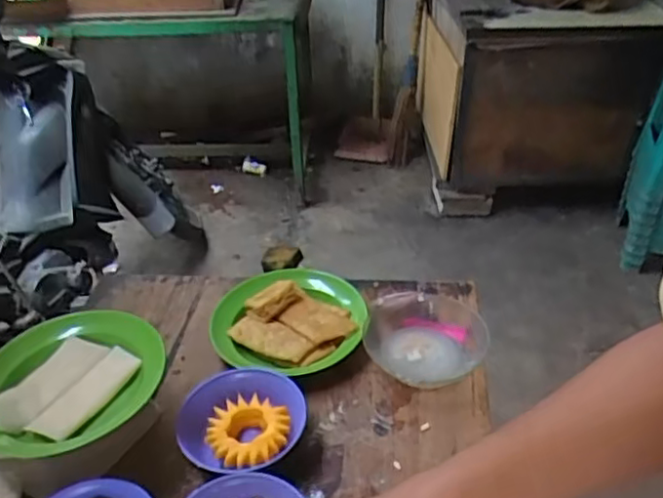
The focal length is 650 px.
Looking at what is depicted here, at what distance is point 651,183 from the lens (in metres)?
2.422

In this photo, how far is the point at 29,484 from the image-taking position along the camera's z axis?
780 millimetres

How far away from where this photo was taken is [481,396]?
85.1 centimetres

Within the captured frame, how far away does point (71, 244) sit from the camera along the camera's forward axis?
249.8 centimetres

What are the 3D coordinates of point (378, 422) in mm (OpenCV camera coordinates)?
(59, 216, 815)

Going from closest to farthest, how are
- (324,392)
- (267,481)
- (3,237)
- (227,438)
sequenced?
1. (267,481)
2. (227,438)
3. (324,392)
4. (3,237)

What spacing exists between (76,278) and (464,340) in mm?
1812

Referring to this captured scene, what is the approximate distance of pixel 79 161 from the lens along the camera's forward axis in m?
2.633

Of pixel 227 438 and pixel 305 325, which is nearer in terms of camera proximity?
pixel 227 438

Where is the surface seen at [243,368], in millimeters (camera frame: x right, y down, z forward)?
(-117, 157, 857)

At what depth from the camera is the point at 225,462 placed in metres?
0.757

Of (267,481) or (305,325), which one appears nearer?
(267,481)

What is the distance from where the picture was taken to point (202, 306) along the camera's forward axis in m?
1.072

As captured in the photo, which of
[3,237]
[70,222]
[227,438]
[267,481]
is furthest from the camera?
[70,222]

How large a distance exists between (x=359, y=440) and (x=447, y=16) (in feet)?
7.572

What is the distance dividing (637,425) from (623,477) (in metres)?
0.034

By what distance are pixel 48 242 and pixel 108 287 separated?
1.451 m

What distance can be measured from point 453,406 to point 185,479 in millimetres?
344

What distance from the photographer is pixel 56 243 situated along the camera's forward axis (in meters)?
2.450

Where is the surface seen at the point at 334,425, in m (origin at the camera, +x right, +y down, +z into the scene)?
(0.004, 0.220, 0.817)

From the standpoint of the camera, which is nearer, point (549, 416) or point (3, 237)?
point (549, 416)

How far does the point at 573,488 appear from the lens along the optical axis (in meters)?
0.383

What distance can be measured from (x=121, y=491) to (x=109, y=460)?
115 millimetres
